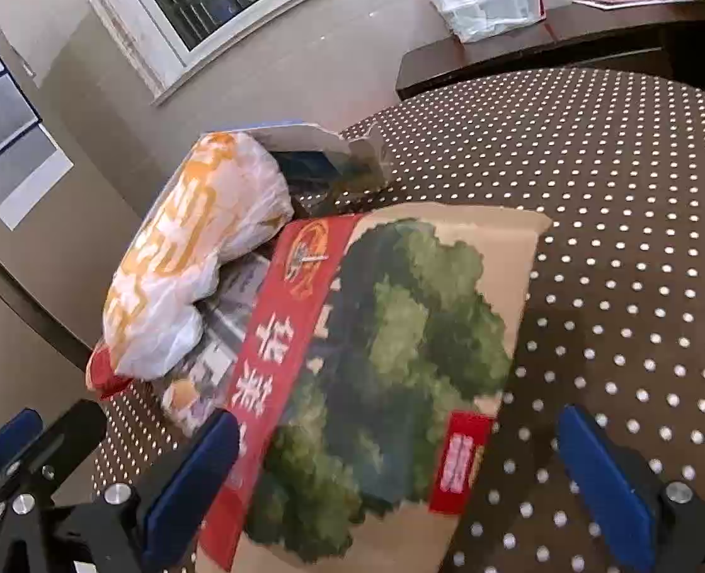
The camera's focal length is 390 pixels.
The camera sees the surface at (365, 253) at a depth of 13.3 cm.
Measured from the camera, the surface at (688, 313) is 10.9 cm away.
Measured from the camera, the surface at (336, 413) is 11.5 cm away.
